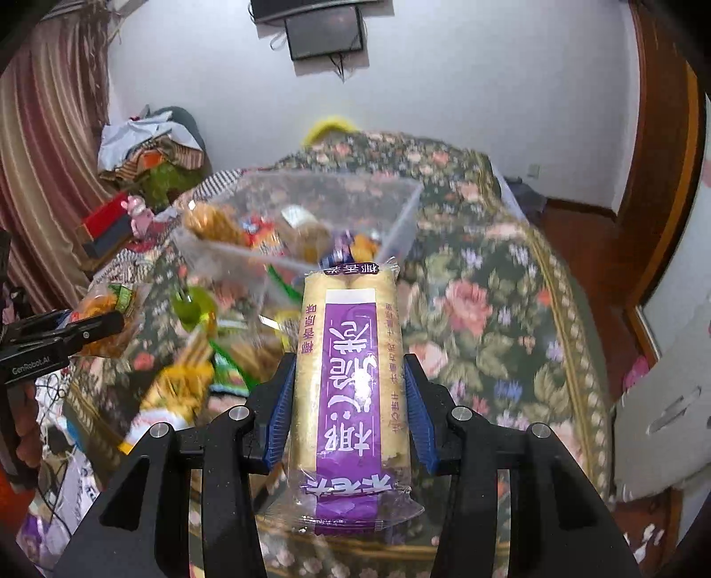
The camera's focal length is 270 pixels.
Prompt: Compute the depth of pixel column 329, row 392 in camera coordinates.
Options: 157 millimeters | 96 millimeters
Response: 96 millimeters

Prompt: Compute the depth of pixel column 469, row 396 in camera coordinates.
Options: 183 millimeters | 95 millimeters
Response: 183 millimeters

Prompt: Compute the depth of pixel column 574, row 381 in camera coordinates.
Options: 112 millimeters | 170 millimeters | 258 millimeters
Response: 170 millimeters

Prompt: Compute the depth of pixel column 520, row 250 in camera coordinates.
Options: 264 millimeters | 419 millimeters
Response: 264 millimeters

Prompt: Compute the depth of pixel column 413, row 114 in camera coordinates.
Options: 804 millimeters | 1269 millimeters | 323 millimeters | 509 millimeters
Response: 1269 millimeters

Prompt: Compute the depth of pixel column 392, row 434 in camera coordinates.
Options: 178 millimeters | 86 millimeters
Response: 86 millimeters

